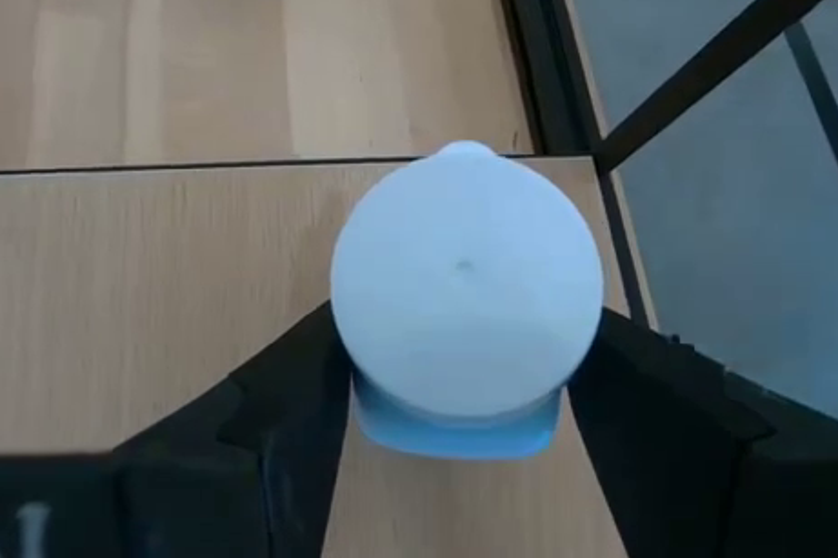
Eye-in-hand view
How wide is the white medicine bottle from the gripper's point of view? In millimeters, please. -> 38 millimeters
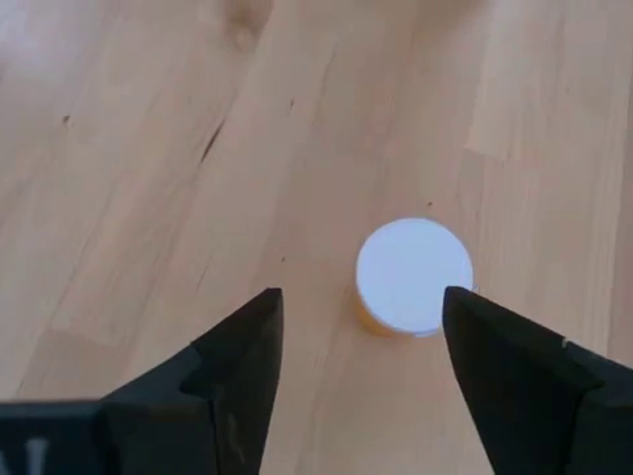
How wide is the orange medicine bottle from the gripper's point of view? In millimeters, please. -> 45 millimeters
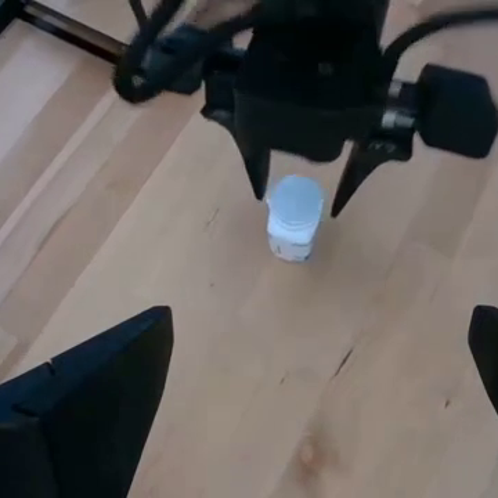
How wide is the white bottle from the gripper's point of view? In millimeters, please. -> 40 millimeters
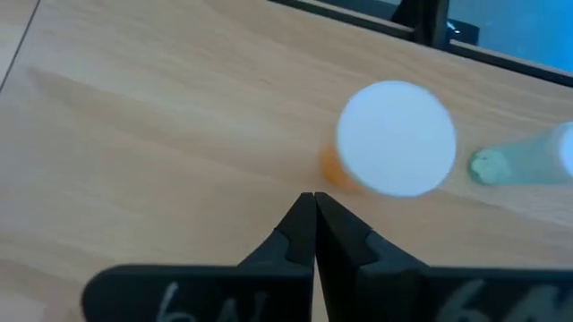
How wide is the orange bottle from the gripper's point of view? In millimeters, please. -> 43 millimeters
